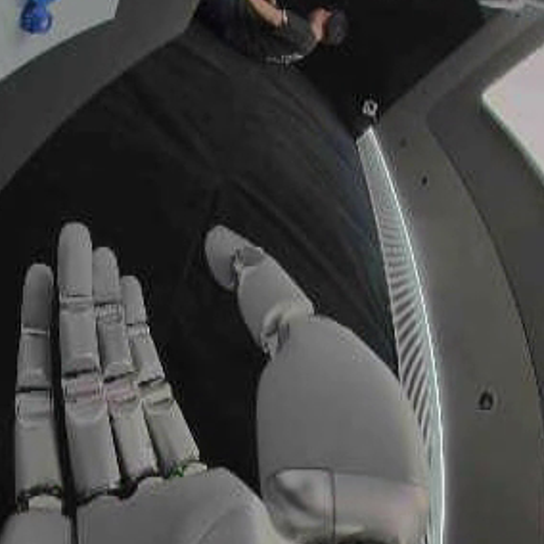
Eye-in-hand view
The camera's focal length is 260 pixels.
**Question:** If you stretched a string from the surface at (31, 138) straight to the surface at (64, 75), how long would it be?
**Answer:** 7.3 centimeters

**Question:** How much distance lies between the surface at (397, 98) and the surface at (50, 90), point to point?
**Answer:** 373.9 centimeters

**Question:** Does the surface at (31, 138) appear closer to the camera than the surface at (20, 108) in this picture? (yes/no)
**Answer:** no

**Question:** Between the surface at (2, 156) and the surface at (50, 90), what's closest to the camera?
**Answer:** the surface at (2, 156)

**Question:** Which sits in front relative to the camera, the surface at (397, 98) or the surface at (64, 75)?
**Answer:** the surface at (64, 75)

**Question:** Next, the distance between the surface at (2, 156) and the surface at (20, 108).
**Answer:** 4.4 centimeters

